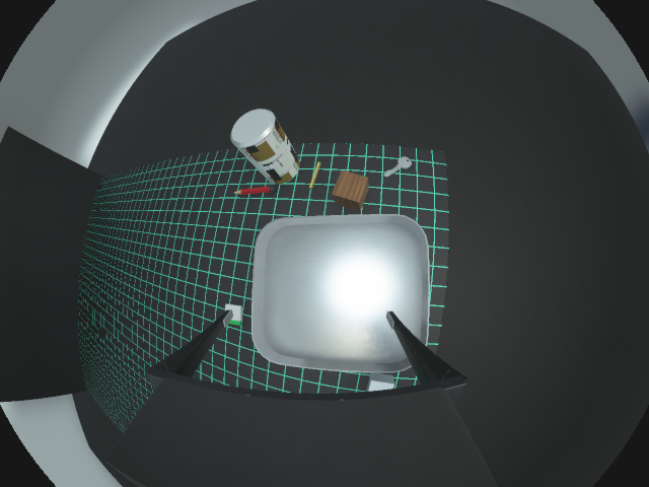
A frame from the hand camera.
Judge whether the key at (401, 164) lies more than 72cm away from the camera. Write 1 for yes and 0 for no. 0
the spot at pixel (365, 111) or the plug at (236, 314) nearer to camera In the depth comparison of the spot at pixel (365, 111) and the plug at (236, 314), the closer one is the plug at (236, 314).
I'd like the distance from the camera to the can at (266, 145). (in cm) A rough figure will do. The depth of the can at (266, 145) is 26cm.
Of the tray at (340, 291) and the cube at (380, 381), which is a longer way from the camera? Ranking the tray at (340, 291) and the cube at (380, 381) by depth, the farther comes out as the tray.
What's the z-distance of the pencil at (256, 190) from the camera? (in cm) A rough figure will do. The distance from the camera to the pencil at (256, 190) is 36cm.
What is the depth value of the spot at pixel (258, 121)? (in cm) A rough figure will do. The range from the camera to the spot at pixel (258, 121) is 25cm.
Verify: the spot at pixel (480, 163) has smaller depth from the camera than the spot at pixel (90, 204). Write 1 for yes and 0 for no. 0
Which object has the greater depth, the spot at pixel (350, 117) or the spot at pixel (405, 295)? Of the spot at pixel (350, 117) and the spot at pixel (405, 295), the one with the larger depth is the spot at pixel (350, 117).
